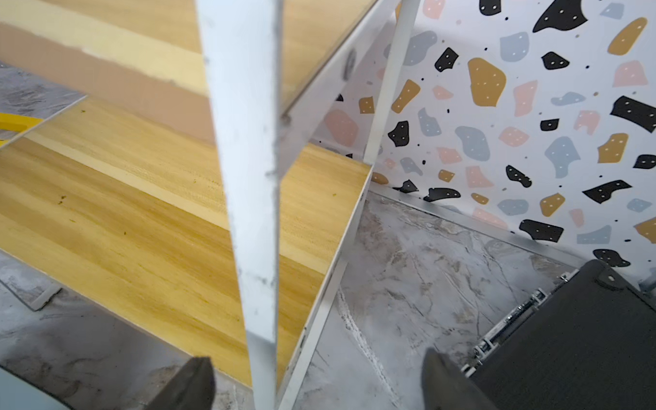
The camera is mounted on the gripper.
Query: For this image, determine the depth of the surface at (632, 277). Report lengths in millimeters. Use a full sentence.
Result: From where the picture was taken, the surface at (632, 277) is about 499 mm away.
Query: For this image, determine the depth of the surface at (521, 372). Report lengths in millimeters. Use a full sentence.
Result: From where the picture was taken, the surface at (521, 372) is about 309 mm away.
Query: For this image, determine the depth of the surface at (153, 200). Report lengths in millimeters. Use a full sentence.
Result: From where the picture was taken, the surface at (153, 200) is about 251 mm away.
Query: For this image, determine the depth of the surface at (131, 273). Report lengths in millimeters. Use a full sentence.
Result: From where the picture was taken, the surface at (131, 273) is about 214 mm away.
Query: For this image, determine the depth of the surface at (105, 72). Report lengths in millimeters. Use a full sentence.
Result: From where the picture was taken, the surface at (105, 72) is about 63 mm away.
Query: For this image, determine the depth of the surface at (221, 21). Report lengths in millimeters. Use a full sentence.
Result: From where the picture was taken, the surface at (221, 21) is about 43 mm away.
